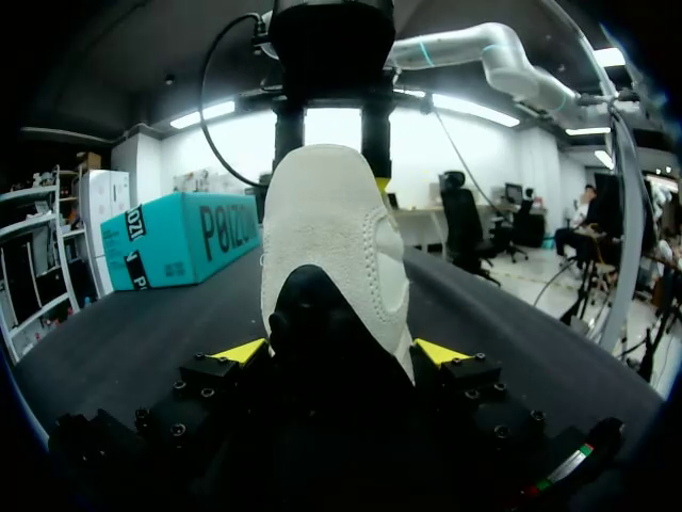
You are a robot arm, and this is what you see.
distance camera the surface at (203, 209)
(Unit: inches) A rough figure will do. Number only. 14
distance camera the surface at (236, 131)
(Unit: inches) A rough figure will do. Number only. 106
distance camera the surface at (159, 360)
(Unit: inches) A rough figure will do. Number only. 5
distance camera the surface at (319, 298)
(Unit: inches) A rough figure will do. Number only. 3
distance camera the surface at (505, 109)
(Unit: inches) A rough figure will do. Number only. 98
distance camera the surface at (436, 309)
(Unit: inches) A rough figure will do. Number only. 7
